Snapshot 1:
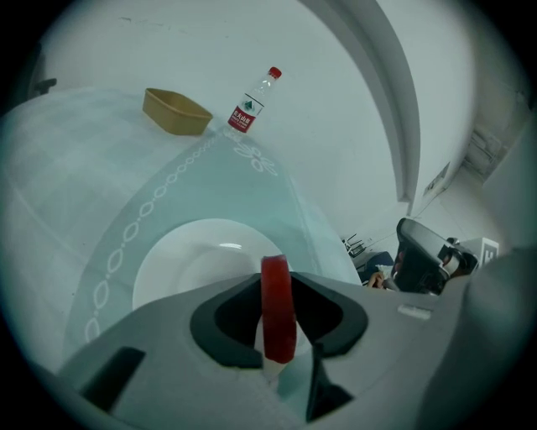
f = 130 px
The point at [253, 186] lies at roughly twenty-five centimetres from the camera.
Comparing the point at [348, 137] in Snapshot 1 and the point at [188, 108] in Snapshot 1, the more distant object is the point at [348, 137] in Snapshot 1.
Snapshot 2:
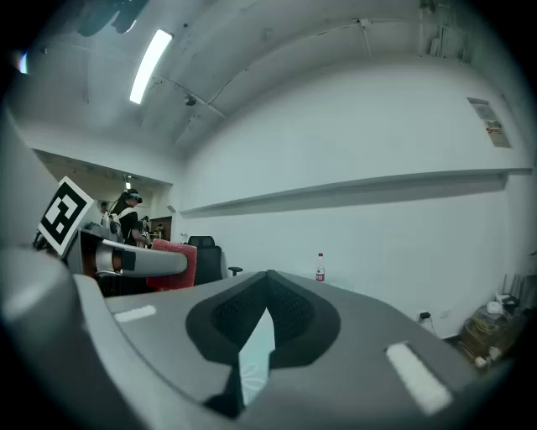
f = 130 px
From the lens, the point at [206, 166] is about two hundred three centimetres away.
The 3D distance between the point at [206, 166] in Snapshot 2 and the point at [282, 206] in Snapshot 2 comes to one hundred sixty-two centimetres.
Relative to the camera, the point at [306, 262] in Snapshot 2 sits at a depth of one hundred eight centimetres.
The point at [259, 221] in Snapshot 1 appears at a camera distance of twenty centimetres.
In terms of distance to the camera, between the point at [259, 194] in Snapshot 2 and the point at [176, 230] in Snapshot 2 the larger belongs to the point at [176, 230] in Snapshot 2.
